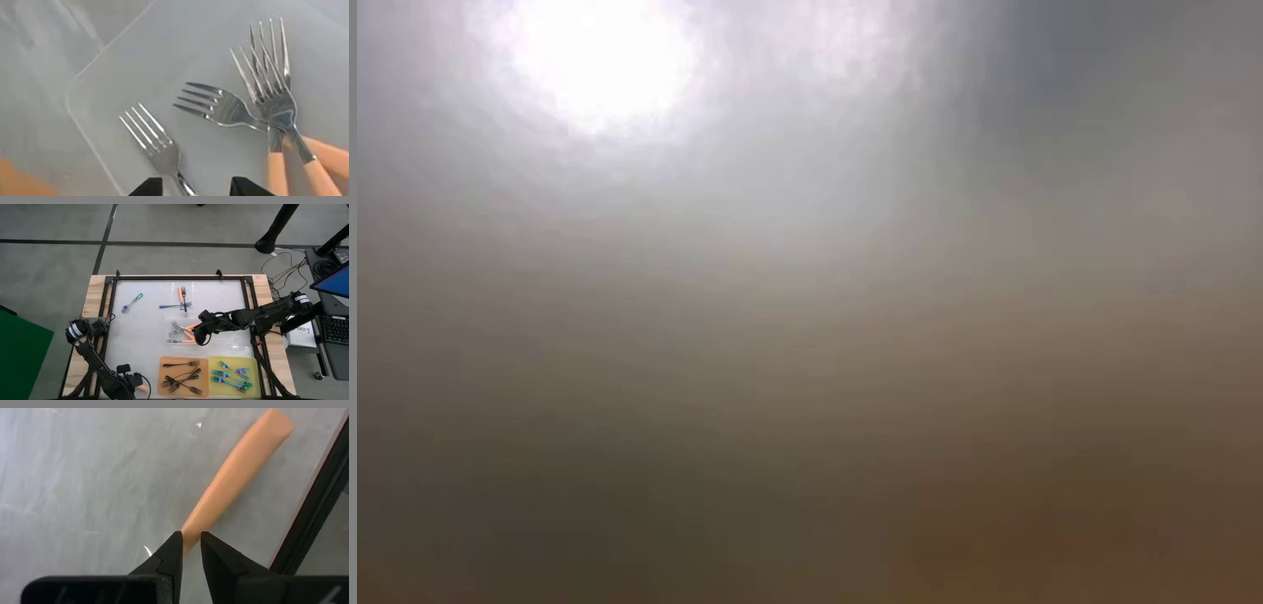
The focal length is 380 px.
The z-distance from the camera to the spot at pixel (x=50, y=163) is 33.8 cm.
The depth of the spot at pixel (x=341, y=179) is 22.6 cm.
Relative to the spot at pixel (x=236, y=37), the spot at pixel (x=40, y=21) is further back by 12.1 cm.
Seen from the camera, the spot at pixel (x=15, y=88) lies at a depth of 40.1 cm.
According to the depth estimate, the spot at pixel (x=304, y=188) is 23.5 cm from the camera.
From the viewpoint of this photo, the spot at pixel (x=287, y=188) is 23.9 cm away.
